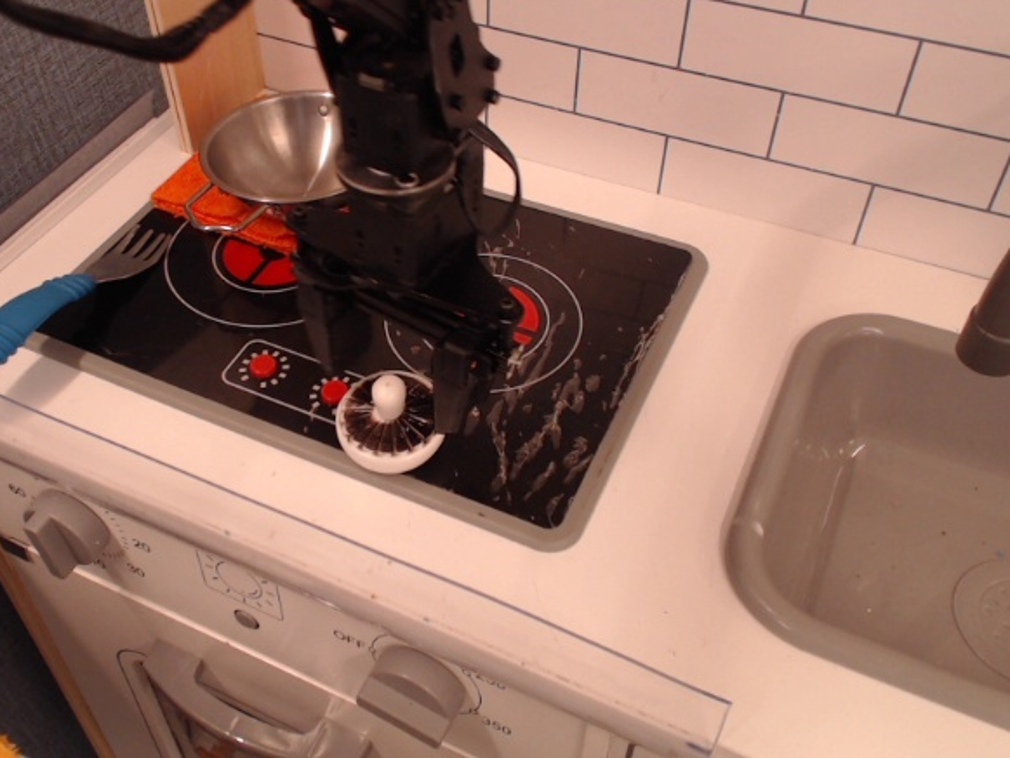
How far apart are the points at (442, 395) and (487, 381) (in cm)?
2.5
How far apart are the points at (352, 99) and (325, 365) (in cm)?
13.0
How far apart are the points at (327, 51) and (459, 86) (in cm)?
4.3
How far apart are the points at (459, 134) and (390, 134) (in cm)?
2.4
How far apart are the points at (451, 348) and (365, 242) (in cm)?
4.7
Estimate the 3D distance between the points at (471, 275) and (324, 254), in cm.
6.2
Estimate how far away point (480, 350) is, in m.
0.38
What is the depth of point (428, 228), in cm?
36.1
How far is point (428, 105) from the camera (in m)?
0.33
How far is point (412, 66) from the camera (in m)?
0.32
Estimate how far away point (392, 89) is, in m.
0.32
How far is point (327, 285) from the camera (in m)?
0.40
